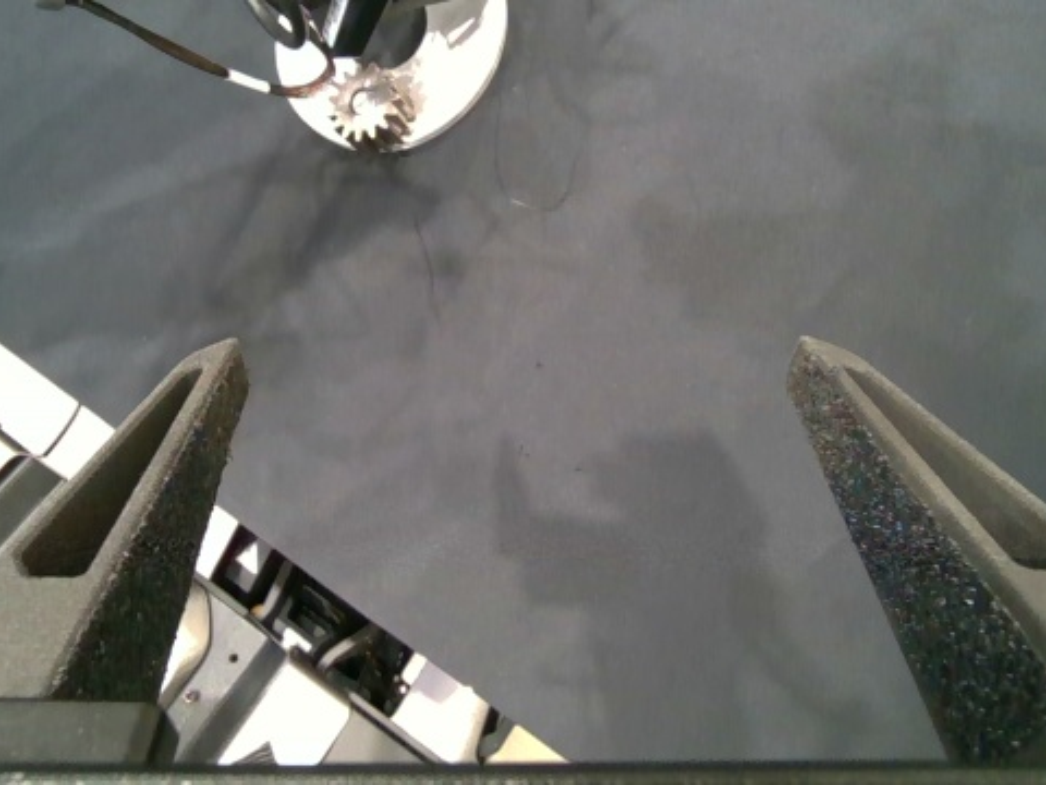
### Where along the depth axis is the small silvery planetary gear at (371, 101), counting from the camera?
0.387 m

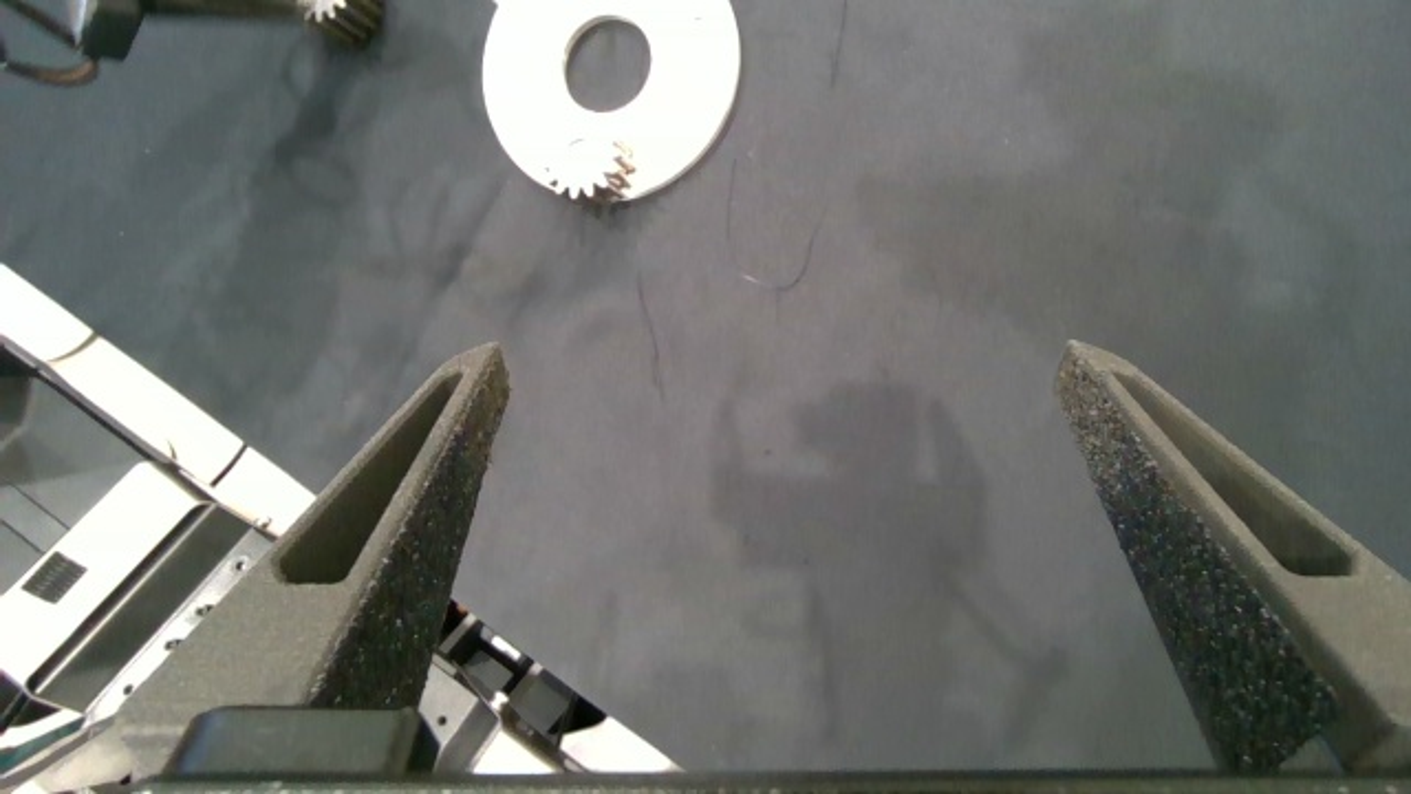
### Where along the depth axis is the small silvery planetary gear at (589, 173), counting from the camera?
0.355 m

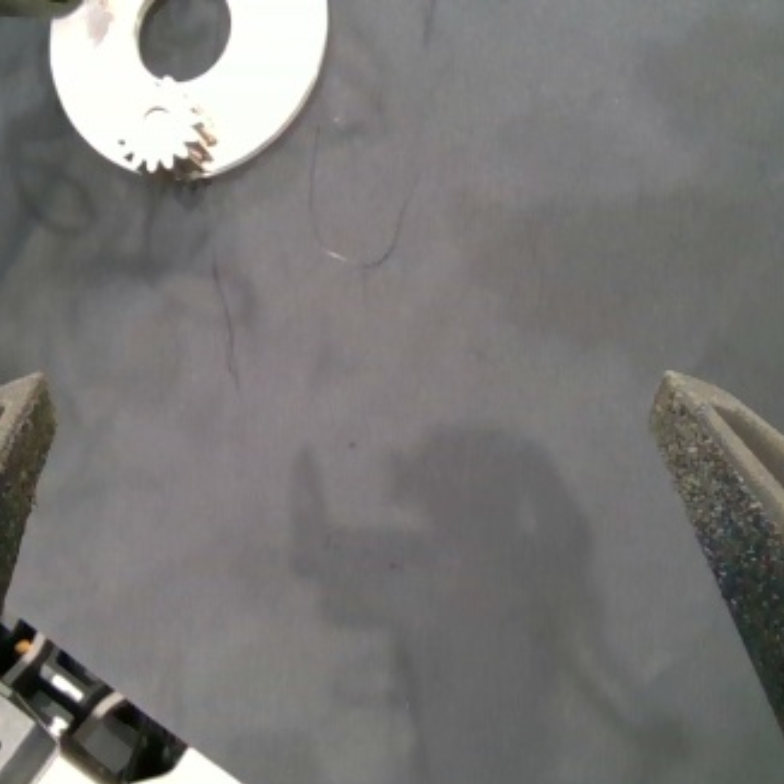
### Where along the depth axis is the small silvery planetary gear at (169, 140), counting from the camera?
0.357 m

